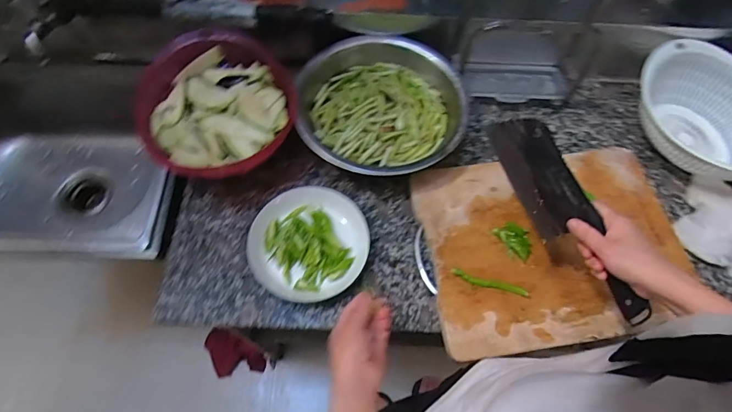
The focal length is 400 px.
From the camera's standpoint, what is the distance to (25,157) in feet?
2.718

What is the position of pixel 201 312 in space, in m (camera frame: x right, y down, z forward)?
(-0.228, 0.148, 0.561)

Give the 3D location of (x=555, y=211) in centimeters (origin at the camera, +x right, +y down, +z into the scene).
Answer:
(23.3, 0.7, 49.6)

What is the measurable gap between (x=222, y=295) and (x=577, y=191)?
1.569 ft

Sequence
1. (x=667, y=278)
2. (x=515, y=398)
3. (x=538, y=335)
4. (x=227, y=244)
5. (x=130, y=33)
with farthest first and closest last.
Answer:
(x=130, y=33), (x=227, y=244), (x=538, y=335), (x=667, y=278), (x=515, y=398)

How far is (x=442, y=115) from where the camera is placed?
2.207 ft

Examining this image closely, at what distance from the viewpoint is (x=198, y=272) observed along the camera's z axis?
0.580 meters

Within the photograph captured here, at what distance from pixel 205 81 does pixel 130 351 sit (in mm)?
942

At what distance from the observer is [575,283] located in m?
0.579

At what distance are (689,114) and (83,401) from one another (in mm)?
1629

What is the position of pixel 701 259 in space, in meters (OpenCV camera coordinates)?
(0.510, 0.081, 0.615)

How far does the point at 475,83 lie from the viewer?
28.64 inches

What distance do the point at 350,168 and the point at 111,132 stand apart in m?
0.642

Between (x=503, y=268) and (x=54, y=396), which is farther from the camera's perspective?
(x=54, y=396)

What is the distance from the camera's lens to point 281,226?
1.988 feet

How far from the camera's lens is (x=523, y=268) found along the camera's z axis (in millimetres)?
589

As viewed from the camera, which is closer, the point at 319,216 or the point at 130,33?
the point at 319,216

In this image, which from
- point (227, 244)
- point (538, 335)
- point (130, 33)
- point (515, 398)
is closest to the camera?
point (515, 398)

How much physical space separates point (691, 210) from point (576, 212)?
0.324 m

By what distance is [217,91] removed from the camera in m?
0.645

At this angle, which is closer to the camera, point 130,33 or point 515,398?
point 515,398

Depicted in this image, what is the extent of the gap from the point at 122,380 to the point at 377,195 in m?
1.055

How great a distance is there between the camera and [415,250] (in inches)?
23.68
